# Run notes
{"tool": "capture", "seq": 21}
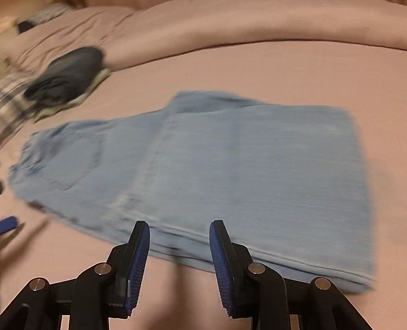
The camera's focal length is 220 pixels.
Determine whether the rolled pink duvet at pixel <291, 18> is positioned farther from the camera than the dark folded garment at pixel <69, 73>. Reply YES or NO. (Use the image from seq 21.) NO.
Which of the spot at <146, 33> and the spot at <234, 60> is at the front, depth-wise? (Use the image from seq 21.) The spot at <234, 60>.
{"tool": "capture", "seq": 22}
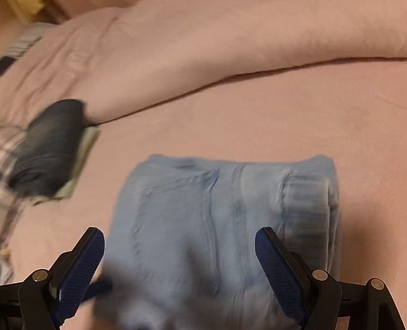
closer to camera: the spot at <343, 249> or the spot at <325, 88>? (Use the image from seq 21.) The spot at <343, 249>.
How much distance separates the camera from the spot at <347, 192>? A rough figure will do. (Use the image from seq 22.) 17 centimetres.
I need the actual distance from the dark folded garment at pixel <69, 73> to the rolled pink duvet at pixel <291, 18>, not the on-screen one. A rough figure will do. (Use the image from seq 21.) 61 centimetres.
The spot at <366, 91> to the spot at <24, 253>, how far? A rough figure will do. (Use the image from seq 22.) 68 centimetres.
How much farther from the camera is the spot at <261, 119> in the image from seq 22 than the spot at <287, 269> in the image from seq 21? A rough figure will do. 13 centimetres.
